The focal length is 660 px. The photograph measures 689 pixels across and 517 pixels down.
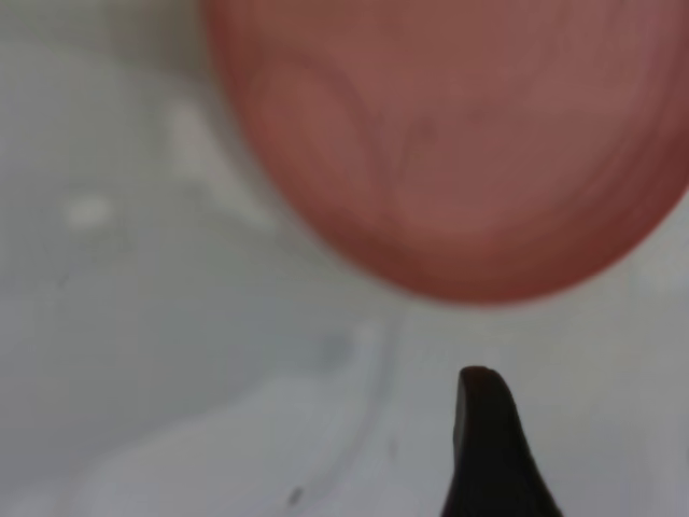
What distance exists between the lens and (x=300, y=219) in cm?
21.3

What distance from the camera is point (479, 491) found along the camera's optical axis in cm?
8.6

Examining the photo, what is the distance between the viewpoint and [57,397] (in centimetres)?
19.5

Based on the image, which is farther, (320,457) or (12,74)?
(320,457)

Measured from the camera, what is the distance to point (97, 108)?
185mm

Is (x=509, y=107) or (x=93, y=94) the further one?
(x=509, y=107)

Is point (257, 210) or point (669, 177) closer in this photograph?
point (257, 210)

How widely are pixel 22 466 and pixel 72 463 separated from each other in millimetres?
14

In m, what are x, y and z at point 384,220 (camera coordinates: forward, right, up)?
(0.222, 0.011, 0.016)

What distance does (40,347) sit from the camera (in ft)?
0.625

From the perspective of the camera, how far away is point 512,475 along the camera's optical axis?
0.090m

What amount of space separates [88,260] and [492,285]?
0.138 m

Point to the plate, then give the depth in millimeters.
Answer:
(462, 141), 229 millimeters

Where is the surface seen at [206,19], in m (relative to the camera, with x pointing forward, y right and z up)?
(0.191, -0.042, 0.071)

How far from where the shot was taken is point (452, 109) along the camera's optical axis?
0.225 metres

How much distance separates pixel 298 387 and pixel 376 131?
0.295ft

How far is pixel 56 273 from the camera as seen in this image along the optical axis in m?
0.189

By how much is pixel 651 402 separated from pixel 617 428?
0.021m
